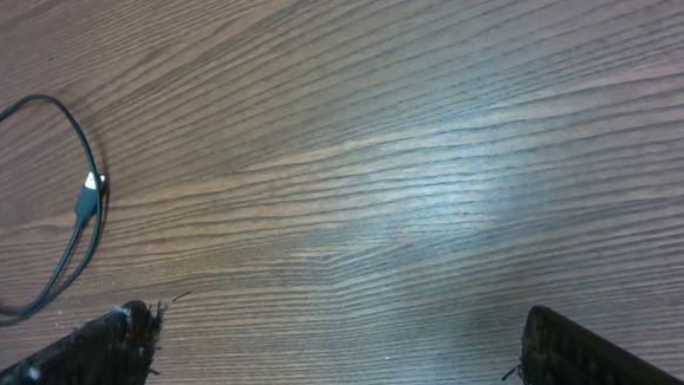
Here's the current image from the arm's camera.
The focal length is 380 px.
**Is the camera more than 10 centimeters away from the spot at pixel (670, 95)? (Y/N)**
Y

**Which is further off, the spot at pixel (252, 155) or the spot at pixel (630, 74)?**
spot at pixel (252, 155)

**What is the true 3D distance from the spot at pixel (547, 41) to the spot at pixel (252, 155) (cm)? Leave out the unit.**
20.9

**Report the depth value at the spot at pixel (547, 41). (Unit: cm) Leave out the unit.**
22.6

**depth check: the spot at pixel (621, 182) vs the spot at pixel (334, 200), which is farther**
spot at pixel (334, 200)

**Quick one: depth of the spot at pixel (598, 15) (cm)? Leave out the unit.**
21.8

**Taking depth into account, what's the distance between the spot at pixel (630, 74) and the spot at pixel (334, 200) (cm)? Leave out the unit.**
18.9

